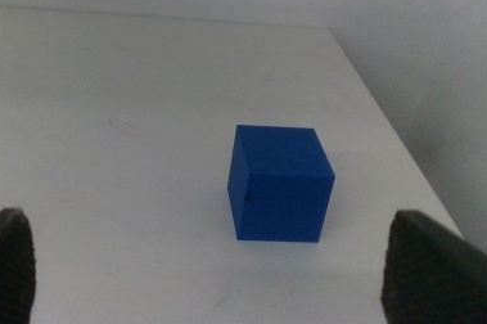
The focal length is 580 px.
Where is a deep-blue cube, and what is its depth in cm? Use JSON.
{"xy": [280, 181], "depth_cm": 32.2}
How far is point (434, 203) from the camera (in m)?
0.40
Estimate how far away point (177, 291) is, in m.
0.31
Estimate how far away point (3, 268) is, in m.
0.10
